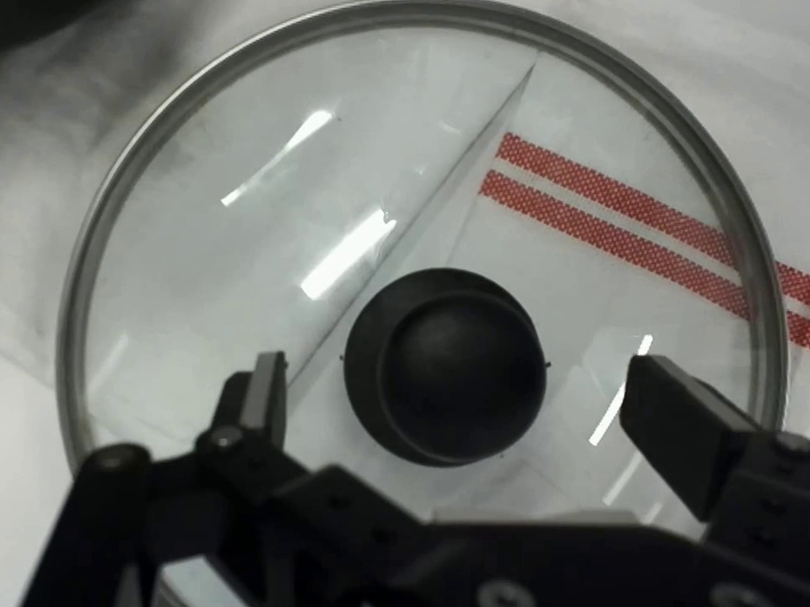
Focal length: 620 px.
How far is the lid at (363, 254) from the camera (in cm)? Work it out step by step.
Actual size ≈ 24.6 cm
Edge pixels: (79, 241), (773, 274)
Apparent size = √((773 - 79)² + (274 - 241)²) = 695 px
Distance from the camera = focal length × actual size / apparent size = 620 × 24.6 / 695 = 21.9 cm
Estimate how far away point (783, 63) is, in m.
0.230
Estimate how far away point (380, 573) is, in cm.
7.9
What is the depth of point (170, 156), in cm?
22.1
